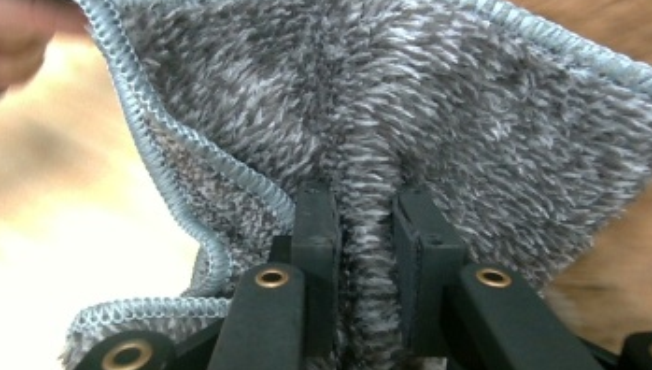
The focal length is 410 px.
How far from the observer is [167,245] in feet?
0.669

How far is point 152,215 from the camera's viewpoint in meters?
0.211

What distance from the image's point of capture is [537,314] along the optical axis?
2.46 inches

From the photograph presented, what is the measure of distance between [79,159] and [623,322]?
0.281m

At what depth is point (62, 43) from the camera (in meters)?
0.268

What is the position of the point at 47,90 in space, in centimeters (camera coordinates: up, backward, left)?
(5.9, -25.0, 17.3)

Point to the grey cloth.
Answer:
(415,103)

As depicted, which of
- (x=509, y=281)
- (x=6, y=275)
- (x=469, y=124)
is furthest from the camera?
(x=6, y=275)

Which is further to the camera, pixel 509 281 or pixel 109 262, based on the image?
pixel 109 262

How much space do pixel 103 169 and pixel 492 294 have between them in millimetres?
220

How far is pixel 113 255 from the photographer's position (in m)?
0.203

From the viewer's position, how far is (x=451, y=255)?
0.252 feet

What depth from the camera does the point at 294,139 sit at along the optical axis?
0.383 ft

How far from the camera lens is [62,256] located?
203 mm

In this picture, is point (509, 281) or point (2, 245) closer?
point (509, 281)

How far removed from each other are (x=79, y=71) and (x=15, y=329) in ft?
0.512

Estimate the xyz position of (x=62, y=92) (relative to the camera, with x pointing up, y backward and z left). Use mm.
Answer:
(57, -249, 163)
